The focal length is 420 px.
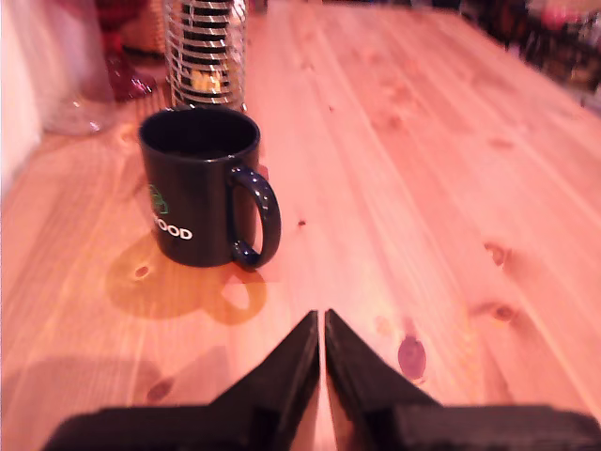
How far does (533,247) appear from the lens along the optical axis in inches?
15.34

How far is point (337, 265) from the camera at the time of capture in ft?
1.138

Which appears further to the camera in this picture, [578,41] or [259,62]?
[578,41]

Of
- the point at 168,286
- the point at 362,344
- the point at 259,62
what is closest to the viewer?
the point at 362,344

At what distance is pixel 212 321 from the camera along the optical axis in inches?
11.48

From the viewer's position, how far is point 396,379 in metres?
0.086

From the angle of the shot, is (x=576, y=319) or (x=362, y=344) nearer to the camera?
(x=362, y=344)

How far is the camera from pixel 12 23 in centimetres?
39.7

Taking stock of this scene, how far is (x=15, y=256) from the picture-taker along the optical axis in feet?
1.048

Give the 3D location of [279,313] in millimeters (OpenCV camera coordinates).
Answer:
(-17, 60, 303)

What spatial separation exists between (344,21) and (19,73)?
0.699 m

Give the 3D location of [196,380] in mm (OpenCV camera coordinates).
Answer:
(-65, 92, 259)

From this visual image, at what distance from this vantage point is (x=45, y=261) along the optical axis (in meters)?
0.318

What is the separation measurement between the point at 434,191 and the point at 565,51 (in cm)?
250.1

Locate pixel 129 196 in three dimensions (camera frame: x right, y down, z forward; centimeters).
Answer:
(-15.8, -2.9, 38.6)

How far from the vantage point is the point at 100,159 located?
42.8 cm

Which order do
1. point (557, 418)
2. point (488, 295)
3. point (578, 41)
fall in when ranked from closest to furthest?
point (557, 418) → point (488, 295) → point (578, 41)

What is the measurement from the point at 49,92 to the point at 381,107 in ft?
1.336

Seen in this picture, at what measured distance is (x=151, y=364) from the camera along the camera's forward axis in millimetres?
264

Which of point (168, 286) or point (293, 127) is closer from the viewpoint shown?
point (168, 286)

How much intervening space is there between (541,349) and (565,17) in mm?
2694

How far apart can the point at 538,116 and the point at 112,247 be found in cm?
60.1

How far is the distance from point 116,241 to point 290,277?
0.143 metres
